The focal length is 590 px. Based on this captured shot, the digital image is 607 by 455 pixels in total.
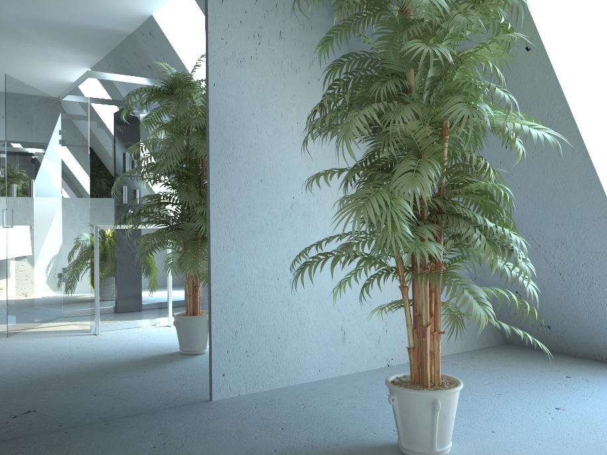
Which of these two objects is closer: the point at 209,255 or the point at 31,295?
the point at 31,295

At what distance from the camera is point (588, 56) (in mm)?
2697

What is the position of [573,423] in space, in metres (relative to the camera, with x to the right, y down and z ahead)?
(1.13, 0.82, 2.48)

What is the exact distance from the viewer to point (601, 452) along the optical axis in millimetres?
2166

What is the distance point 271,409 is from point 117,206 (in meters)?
1.16

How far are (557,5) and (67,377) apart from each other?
2653mm

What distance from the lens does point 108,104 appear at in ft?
8.50

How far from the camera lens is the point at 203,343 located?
2.85 metres

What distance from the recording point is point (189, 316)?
110 inches

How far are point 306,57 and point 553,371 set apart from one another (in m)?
2.23

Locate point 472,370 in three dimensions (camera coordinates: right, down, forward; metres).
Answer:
(0.97, 0.82, 3.37)

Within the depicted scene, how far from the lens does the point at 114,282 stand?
8.55ft

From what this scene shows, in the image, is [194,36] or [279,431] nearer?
[279,431]

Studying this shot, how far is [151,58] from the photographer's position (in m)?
2.70

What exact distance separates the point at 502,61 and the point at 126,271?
6.44 ft

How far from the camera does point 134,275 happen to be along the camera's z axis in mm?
2654

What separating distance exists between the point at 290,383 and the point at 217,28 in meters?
1.86

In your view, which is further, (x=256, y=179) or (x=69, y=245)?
(x=256, y=179)

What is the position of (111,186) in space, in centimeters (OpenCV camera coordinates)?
(-85, -18, 260)

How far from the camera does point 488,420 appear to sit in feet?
8.28

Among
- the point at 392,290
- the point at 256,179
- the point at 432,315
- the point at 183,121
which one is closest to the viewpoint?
the point at 432,315

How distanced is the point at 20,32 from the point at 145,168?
747 millimetres

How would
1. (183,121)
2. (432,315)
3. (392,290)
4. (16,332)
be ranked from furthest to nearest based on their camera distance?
1. (392,290)
2. (183,121)
3. (16,332)
4. (432,315)
